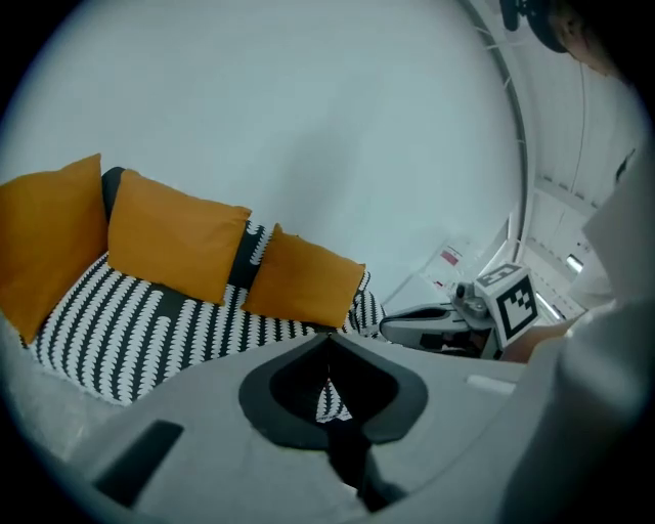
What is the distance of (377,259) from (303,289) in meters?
0.580

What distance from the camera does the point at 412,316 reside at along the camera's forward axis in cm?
19.2

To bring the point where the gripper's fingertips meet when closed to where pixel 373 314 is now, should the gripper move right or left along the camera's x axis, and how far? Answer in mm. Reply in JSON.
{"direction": "right", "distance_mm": 254}

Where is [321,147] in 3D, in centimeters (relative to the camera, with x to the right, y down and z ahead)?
(-3.1, -48.2, 57.6)

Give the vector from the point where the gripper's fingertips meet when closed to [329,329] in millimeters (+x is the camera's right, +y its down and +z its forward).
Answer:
(-8, 316, 673)

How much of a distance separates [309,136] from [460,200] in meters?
1.196

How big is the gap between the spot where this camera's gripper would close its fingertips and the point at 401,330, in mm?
95

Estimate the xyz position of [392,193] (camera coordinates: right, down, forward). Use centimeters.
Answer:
(35.4, -37.0, 78.7)

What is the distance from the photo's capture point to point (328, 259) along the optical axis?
27.68 inches

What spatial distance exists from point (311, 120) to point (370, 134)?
281mm

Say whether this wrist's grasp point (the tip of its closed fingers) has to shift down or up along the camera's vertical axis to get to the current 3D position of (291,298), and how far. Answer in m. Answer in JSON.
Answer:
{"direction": "down", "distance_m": 0.113}

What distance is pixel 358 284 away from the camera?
2.707 feet

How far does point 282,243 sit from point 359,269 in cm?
43.4

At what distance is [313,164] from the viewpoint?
606 mm

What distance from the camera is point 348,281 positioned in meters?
0.778

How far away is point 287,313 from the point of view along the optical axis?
2.171 ft

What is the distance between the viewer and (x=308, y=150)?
569 millimetres

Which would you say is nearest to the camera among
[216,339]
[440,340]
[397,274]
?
[440,340]

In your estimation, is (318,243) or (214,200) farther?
(318,243)

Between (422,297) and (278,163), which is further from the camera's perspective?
(422,297)

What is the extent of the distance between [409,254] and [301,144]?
3.296ft

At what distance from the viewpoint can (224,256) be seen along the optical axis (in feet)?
1.561

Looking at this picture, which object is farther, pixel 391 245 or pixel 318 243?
pixel 391 245

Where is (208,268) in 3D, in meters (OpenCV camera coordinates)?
(-0.414, 0.030, 0.449)

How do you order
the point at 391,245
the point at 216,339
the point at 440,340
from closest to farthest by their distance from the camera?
1. the point at 440,340
2. the point at 216,339
3. the point at 391,245

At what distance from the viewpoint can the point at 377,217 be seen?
2.758 ft

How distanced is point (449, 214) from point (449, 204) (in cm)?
9.1
